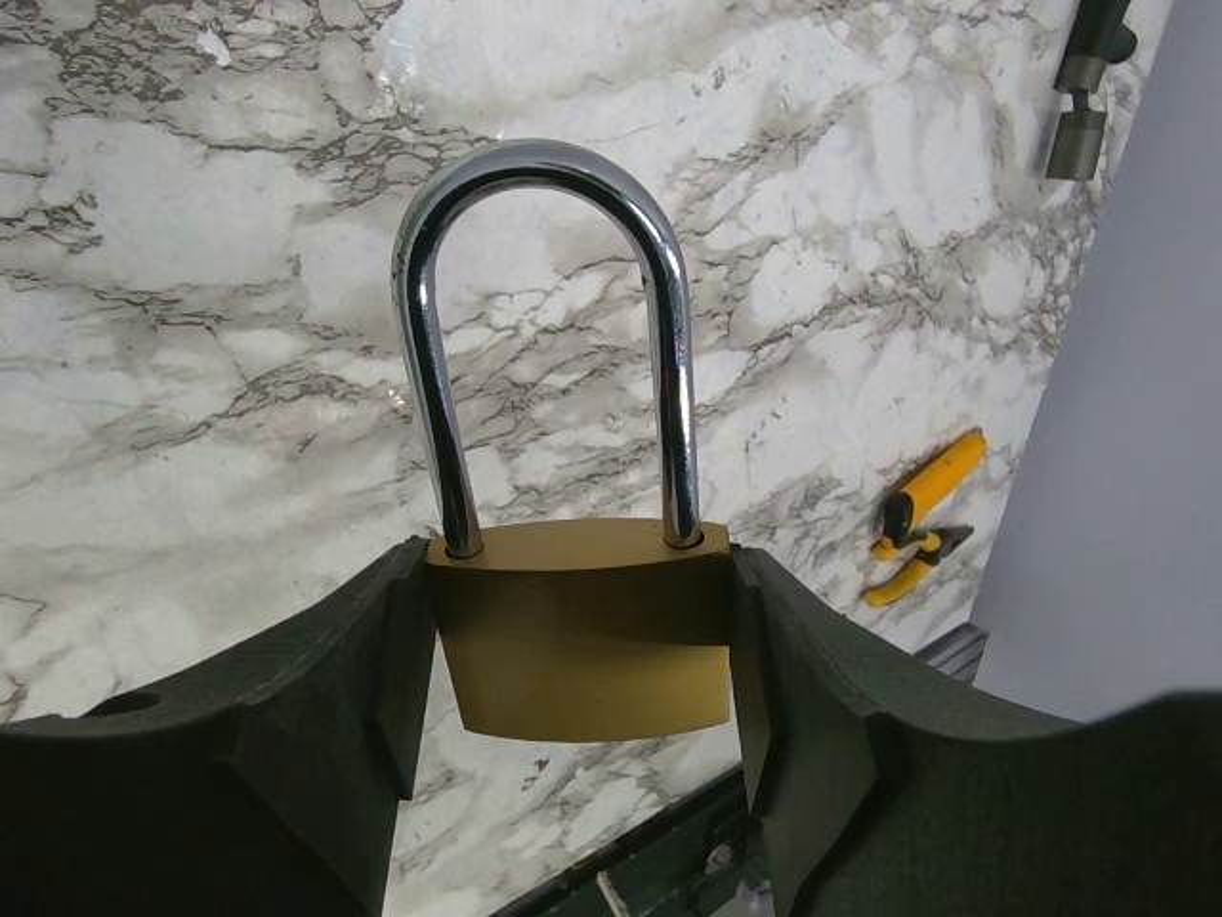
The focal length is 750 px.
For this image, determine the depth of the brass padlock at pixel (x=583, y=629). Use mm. 141mm
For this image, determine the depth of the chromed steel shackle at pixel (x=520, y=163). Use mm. 112mm
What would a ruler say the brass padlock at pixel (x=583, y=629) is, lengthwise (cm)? 11.2cm
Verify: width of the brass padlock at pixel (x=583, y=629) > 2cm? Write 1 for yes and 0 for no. 1
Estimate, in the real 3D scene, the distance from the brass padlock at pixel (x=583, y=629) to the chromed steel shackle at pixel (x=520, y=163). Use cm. 8.2cm
